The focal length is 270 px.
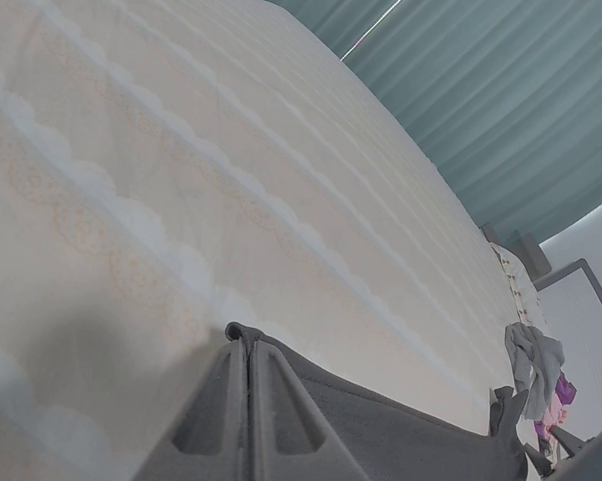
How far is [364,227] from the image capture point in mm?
262

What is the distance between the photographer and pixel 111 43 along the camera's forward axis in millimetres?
137

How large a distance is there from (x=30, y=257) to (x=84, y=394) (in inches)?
1.99

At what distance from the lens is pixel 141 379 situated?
8.1 centimetres

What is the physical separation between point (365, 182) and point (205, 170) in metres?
0.224

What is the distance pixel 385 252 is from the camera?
0.272 metres

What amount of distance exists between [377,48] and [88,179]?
1.508 metres

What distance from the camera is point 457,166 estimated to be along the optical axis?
1.475 metres

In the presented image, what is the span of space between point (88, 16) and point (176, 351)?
9.86 inches

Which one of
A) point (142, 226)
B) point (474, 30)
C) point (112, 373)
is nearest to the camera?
point (112, 373)

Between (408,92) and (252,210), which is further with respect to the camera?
(408,92)

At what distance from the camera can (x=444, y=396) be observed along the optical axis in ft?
0.779

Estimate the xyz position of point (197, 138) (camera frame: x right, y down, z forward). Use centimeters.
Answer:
(-6.5, -6.4, 15.7)

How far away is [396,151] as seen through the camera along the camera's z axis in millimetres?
610

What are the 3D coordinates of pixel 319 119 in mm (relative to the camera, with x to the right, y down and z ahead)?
(26, -150, 325)

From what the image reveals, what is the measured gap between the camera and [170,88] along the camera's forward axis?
0.160m

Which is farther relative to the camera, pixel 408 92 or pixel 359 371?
pixel 408 92

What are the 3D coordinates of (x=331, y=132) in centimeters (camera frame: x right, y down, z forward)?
(4.1, -13.5, 33.2)

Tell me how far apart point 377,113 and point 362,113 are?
0.737ft

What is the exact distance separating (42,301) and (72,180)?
53 millimetres

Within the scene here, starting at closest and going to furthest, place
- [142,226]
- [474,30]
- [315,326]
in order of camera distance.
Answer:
[142,226] < [315,326] < [474,30]

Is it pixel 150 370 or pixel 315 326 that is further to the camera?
pixel 315 326

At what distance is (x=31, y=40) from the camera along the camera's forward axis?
8.9cm
